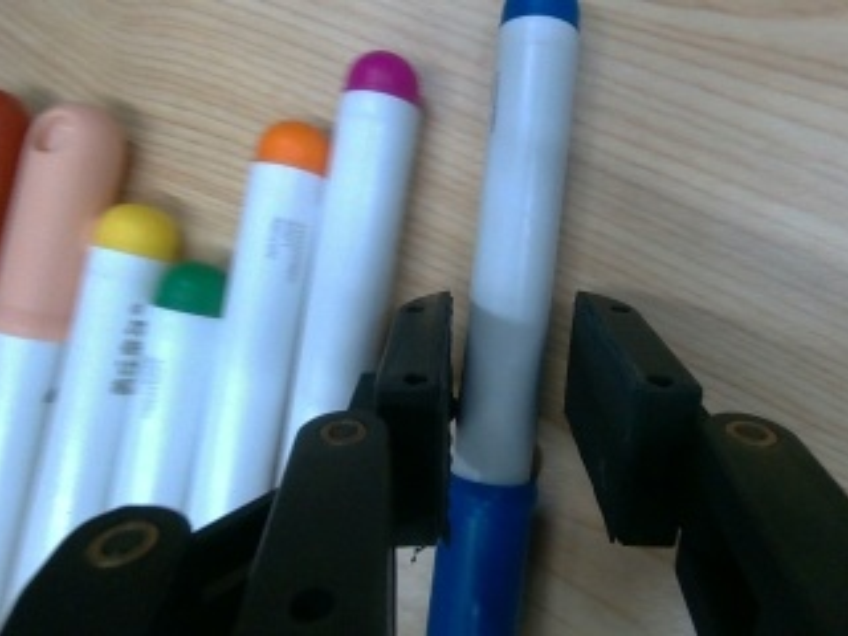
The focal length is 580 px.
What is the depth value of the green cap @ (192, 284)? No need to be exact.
About 11 centimeters.
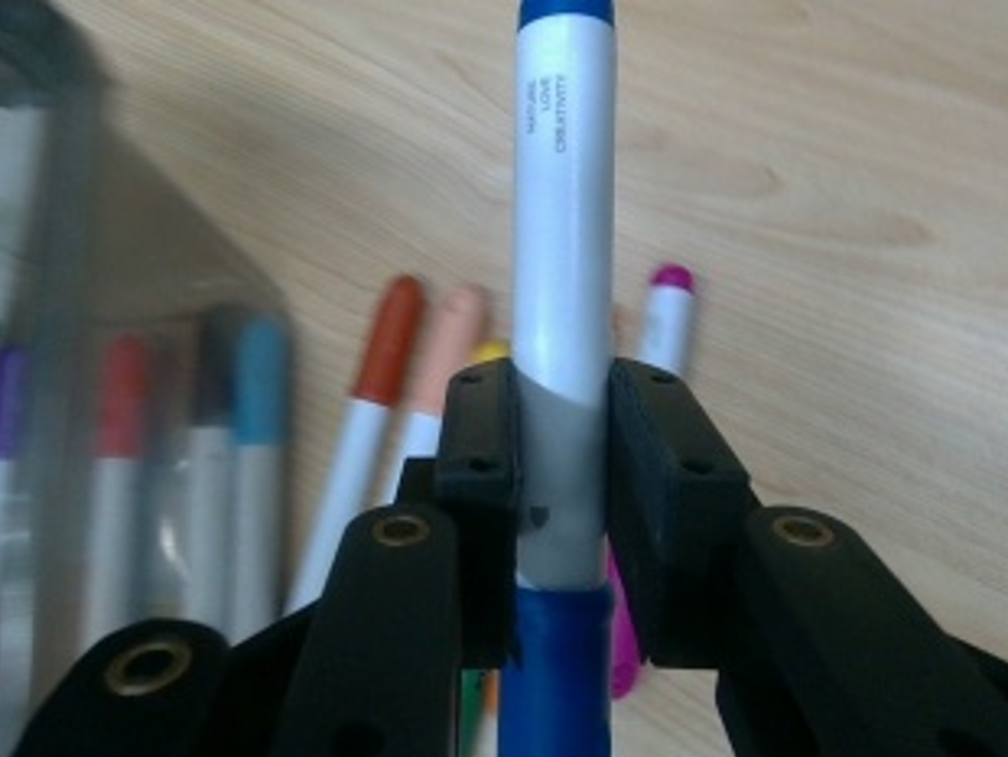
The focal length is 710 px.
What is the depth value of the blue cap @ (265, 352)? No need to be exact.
About 25 centimeters.
